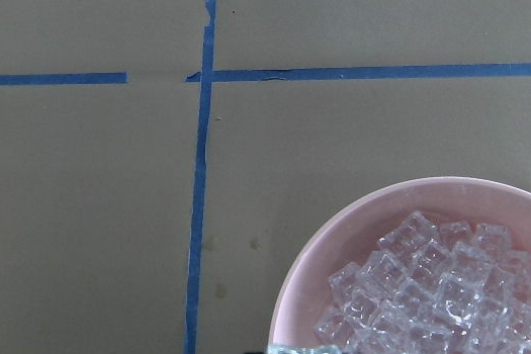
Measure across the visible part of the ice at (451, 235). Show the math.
True span: about 2.1 cm
Edges: (439, 237), (472, 233)
Span in pixels = sqrt((472 - 439)^2 + (237 - 233)^2) = 33 px
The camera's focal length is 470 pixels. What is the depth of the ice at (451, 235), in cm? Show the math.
Distance from the camera = focal length * true span / span in pixels = 470 * 2.1 / 33 = 29.9 cm
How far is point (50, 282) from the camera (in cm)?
38.8
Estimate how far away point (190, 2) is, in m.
0.419
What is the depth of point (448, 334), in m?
0.291
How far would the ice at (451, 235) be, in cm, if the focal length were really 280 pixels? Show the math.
Distance from the camera = focal length * true span / span in pixels = 280 * 2.1 / 33 = 17.8 cm
